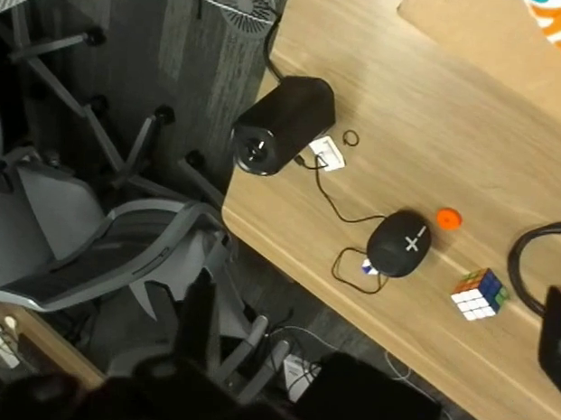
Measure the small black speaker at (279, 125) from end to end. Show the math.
True span ≈ 20.0 cm
Endpoints: (236, 162), (328, 85)
Span in pixels = sqrt((328 - 236)^2 + (162 - 85)^2) = 120 px
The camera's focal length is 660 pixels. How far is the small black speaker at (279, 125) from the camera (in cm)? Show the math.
Distance from the camera = focal length * true span / span in pixels = 660 * 20.0 / 120 = 110.0 cm
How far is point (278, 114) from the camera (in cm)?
105.9
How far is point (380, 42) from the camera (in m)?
1.00
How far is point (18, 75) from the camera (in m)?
2.98
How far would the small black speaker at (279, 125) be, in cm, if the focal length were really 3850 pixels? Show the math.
Distance from the camera = focal length * true span / span in pixels = 3850 * 20.0 / 120 = 641.7 cm
